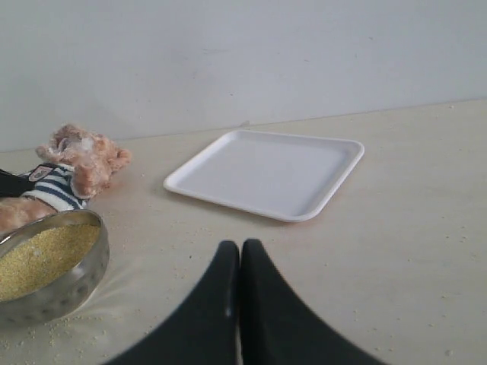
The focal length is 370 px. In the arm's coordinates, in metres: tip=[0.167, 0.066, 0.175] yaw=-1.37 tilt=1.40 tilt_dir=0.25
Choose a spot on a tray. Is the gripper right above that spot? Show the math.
Tray: pixel (279, 176)
Going straight down, the gripper lands: below the image
Error right in the image ≈ 0.008 m
Error up in the image ≈ 0.362 m
Image right, in the arm's axes = (cos(yaw), sin(yaw)) = (cos(-1.37), sin(-1.37)) = (0.199, -0.980)
Image up, in the arm's axes = (-sin(yaw), cos(yaw)) = (0.980, 0.199)
Move = error right × image right + error up × image up = 0.008 × (0.199, -0.980) + 0.362 × (0.980, 0.199) = (0.356, 0.064) m
New position = tip + move = (0.167, 0.066) + (0.356, 0.064) = (0.523, 0.130) m
Distance to move = √(0.356² + 0.064²) = 0.362 m
Lined up (within 0.02 m)? 0.362 ≥ 0.02, so no
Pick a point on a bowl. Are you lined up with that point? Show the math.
Bowl: pixel (56, 299)
Going straight down, the gripper lands: below the image
Error right in the image ≈ -0.213 m
Error up in the image ≈ 0.155 m
Image right, in the arm's axes = (cos(yaw), sin(yaw)) = (cos(-1.37), sin(-1.37)) = (0.199, -0.980)
Image up, in the arm's axes = (-sin(yaw), cos(yaw)) = (0.980, 0.199)
Move = error right × image right + error up × image up = -0.213 × (0.199, -0.980) + 0.155 × (0.980, 0.199) = (0.110, 0.240) m
New position = tip + move = (0.167, 0.066) + (0.110, 0.240) = (0.277, 0.306) m
Distance to move = √(0.110² + 0.240²) = 0.264 m
Lined up (within 0.02 m)? 0.264 ≥ 0.02, so no
